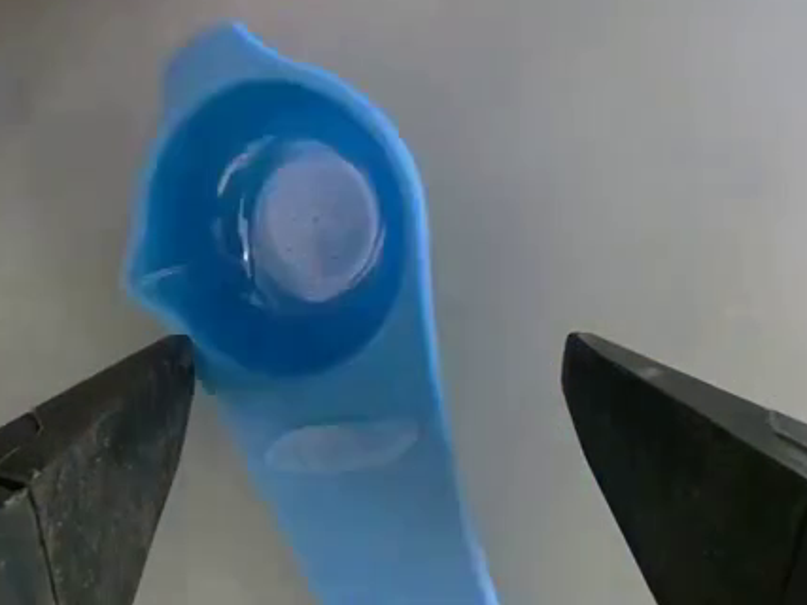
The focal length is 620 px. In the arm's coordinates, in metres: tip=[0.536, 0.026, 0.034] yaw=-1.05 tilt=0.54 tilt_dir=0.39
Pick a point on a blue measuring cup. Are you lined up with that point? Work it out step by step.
Blue measuring cup: pixel (276, 265)
Where the gripper would land: (367, 374)
Offset right in the picture ≈ -0.022 m
Offset up in the picture ≈ 0.023 m
Picture right, in the arm's axes = (cos(yaw), sin(yaw)) = (cos(-1.05), sin(-1.05)) = (0.498, -0.867)
Picture up, in the arm's axes = (-sin(yaw), cos(yaw)) = (0.867, 0.498)
Move = offset right × picture right + offset up × picture up = -0.022 × (0.498, -0.867) + 0.023 × (0.867, 0.498) = (0.009, 0.031) m
Target = tip + move = (0.536, 0.026) + (0.009, 0.031) = (0.545, 0.057) m
Distance to move = √(0.009² + 0.031²) = 0.032 m
Lined up (within 0.02 m)? 0.032 ≥ 0.02, so no
